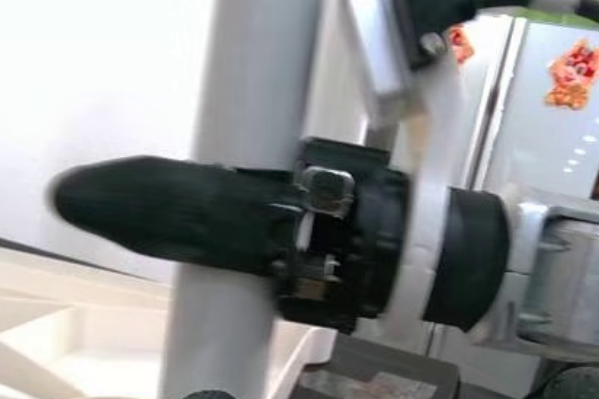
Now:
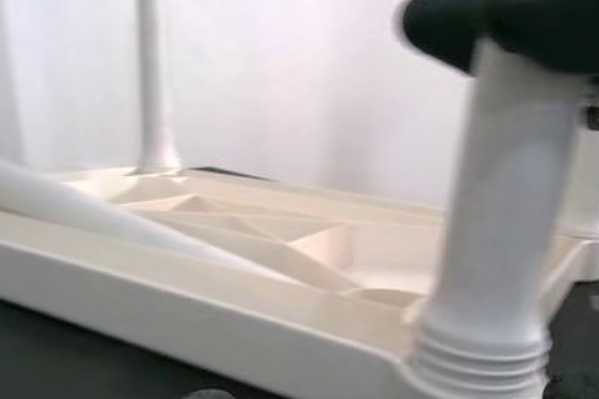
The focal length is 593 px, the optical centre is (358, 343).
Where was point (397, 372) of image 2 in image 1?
out of view
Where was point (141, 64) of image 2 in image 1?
out of view
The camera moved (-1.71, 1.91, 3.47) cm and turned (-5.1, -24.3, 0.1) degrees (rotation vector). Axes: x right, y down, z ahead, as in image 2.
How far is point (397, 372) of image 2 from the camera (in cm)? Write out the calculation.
Match in image 1: out of view, so can't triangulate
Depth ≈ 26.1 cm
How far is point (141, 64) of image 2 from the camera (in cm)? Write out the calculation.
Match in image 1: out of view, so can't triangulate
Depth ≈ 53.9 cm
